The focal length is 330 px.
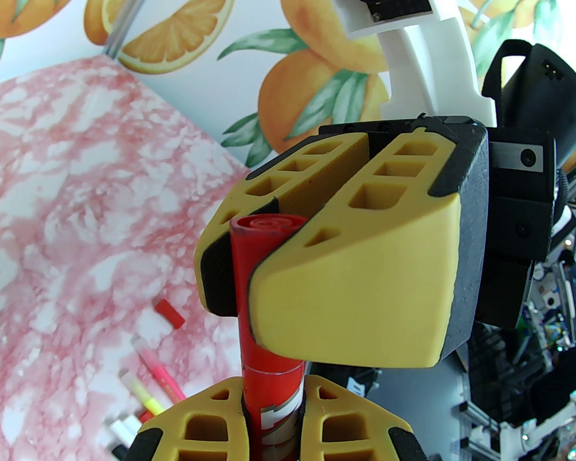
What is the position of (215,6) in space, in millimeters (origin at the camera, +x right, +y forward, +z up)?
(-144, 542, 464)

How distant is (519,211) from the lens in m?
0.084

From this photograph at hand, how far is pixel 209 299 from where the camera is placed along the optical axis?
0.066m

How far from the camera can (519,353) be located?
251.8 cm

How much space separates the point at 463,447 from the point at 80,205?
35.59 inches

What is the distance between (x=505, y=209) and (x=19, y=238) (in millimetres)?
421

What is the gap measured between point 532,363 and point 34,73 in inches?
151.27

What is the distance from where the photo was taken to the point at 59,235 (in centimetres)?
31.7

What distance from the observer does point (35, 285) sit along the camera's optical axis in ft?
0.865

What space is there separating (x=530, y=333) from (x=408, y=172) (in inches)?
140.73

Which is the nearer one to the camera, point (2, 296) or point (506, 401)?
point (2, 296)

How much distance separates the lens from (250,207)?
73 millimetres

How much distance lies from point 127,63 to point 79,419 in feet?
2.467

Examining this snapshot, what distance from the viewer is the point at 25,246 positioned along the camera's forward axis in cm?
27.6

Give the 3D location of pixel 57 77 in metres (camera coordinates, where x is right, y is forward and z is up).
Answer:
(-0.439, 0.449, 0.296)

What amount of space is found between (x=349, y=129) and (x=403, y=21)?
5.0 centimetres

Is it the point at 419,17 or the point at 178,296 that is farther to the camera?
the point at 178,296

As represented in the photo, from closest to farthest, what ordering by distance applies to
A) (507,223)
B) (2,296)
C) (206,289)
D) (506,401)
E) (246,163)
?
(206,289) → (507,223) → (2,296) → (246,163) → (506,401)

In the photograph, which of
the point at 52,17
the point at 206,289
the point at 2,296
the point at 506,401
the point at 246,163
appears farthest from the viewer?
the point at 506,401

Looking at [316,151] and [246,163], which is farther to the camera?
[246,163]

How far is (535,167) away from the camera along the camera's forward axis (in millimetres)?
81

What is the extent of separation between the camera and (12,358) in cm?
20.2

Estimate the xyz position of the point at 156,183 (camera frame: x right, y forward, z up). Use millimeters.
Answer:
(-205, 479, 73)
